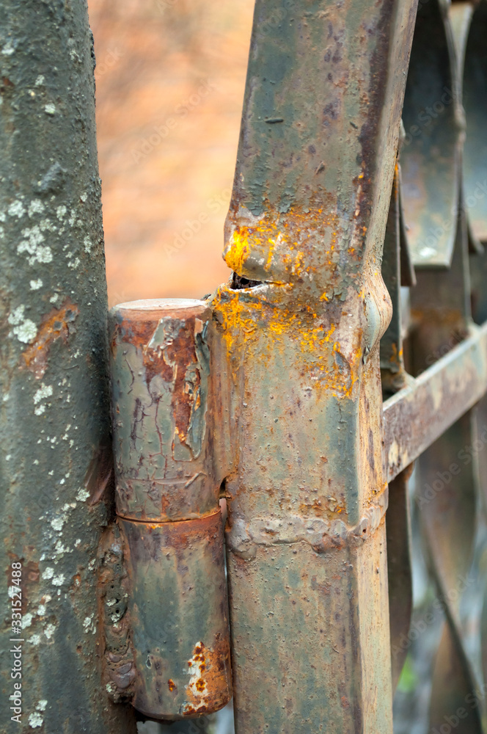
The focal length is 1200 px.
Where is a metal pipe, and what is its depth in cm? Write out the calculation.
Location: (170, 511)
Opposite edges: (164, 302), (173, 719)
Size in the image = √((173 - 164)² + (719 - 302)²) = 417 px
Real size ≈ 12.0 cm
Depth = focal length · real size / size in the image = 1200 · 12.0 / 417 = 34.5 cm
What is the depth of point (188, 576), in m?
0.345
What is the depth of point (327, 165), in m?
0.340
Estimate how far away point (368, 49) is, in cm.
33.1
